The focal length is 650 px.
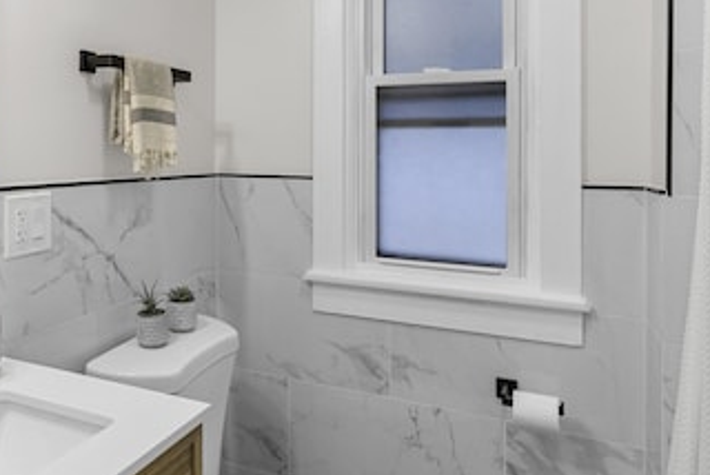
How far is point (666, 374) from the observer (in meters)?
1.59

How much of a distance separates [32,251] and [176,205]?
0.58m

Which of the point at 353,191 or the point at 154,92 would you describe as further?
the point at 353,191

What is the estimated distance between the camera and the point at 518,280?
191cm

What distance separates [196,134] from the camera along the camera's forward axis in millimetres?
1948

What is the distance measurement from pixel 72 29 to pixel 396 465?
1499mm

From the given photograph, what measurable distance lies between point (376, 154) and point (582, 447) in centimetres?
94

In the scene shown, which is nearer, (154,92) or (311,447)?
(154,92)

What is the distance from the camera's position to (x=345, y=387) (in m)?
2.03

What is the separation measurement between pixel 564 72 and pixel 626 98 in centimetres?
15

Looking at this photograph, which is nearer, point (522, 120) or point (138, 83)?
point (138, 83)

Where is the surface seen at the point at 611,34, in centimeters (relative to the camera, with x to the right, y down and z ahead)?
(61, -51, 170)

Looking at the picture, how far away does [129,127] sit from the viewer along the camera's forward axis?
150 centimetres

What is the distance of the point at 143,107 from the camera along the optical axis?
1518mm

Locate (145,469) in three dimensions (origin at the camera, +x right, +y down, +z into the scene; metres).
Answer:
(-0.32, 0.35, 0.98)

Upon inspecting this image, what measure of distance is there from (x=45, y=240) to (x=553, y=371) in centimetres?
131

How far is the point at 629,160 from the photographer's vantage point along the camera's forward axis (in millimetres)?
1732

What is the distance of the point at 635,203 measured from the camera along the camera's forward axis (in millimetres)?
1731

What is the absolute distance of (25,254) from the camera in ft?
4.23

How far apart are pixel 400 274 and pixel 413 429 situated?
436mm

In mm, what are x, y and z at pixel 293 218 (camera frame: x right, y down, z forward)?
(-197, -62, 2017)
